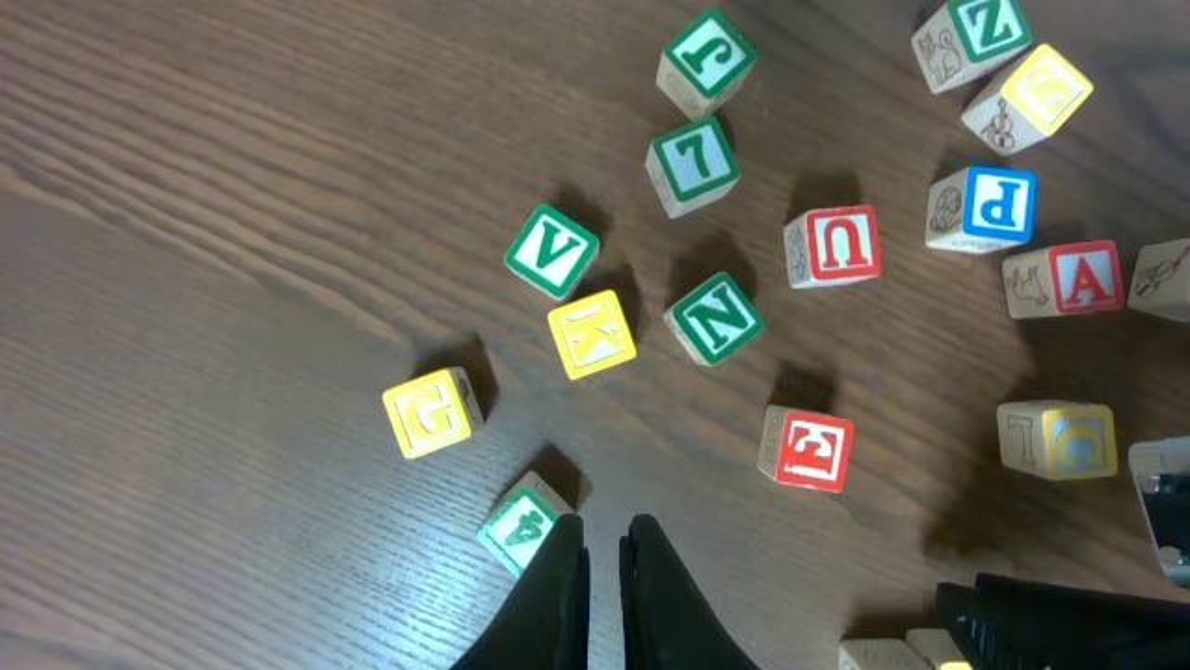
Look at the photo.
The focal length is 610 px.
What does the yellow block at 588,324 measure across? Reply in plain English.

The breadth of the yellow block at 588,324 is about 1.1 inches.

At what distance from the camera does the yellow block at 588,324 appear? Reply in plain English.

The yellow block at 588,324 has a depth from the camera of 9.9 inches.

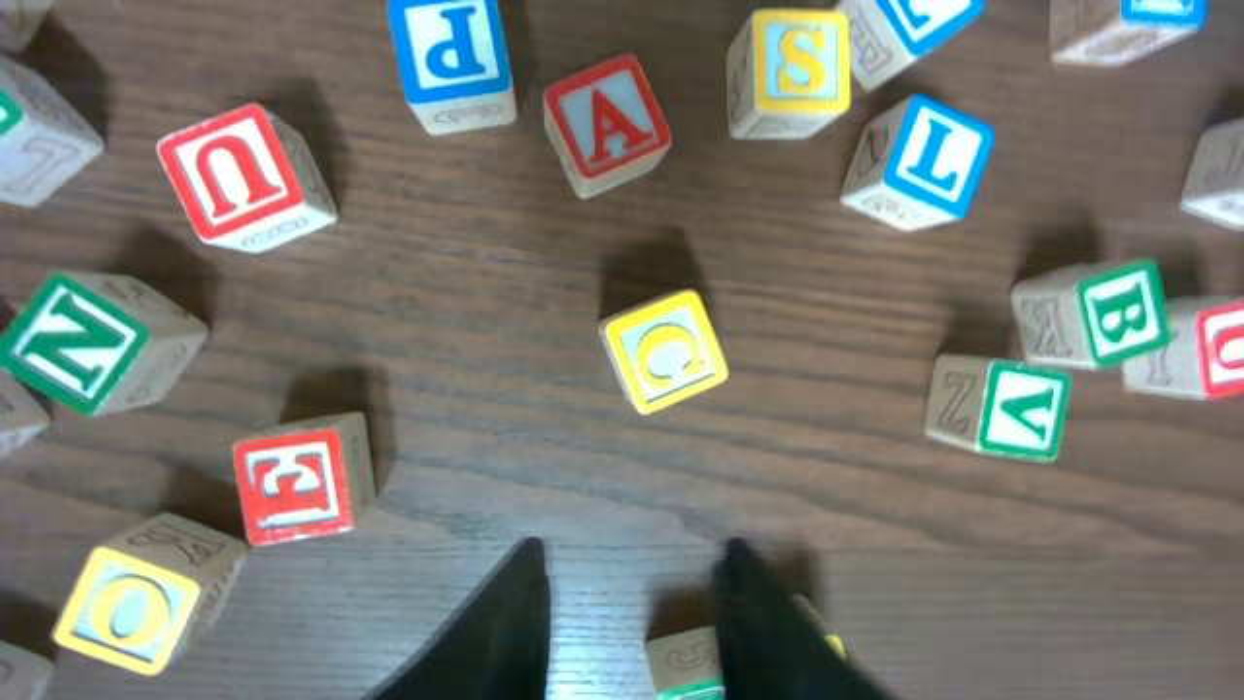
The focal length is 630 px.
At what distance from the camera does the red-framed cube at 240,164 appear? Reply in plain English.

The red-framed cube at 240,164 has a depth from the camera of 6.7 inches.

